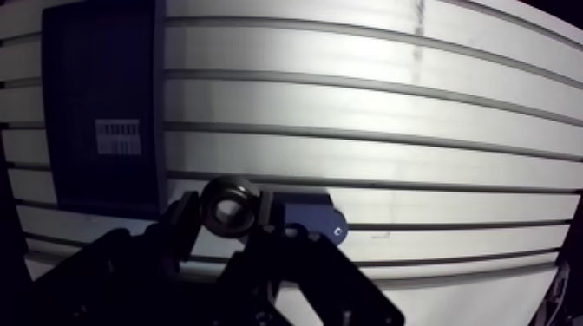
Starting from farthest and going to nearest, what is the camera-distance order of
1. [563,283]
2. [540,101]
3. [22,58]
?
[563,283]
[540,101]
[22,58]

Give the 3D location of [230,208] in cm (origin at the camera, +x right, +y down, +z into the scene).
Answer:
(-3.1, 2.0, 17.7)

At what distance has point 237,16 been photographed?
0.273m

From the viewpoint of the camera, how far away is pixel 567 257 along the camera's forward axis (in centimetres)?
39.0

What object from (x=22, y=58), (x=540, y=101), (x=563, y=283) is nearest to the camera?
(x=22, y=58)

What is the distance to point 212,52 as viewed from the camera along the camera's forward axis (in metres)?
0.281

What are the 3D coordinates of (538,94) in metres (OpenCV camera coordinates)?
(0.295, -0.091, 0.303)

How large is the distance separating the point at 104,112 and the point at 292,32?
0.641 feet

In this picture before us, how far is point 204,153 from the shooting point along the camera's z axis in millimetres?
314

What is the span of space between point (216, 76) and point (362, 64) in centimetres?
13.4

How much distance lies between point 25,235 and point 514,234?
2.169 feet

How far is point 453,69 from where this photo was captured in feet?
0.961

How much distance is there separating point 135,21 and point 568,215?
24.00 inches

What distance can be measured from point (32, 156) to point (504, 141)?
0.546 m

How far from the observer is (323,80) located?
0.300 meters

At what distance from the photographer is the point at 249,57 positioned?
0.284 meters

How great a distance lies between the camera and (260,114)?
0.303 metres

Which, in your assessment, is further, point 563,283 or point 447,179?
point 563,283

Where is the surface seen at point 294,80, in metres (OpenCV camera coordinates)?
(0.006, -0.084, 0.298)

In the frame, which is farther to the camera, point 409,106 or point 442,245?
point 442,245

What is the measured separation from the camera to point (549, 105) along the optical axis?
30.7 centimetres

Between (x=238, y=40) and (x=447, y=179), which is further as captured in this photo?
(x=447, y=179)

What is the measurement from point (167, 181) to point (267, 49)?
6.37 inches
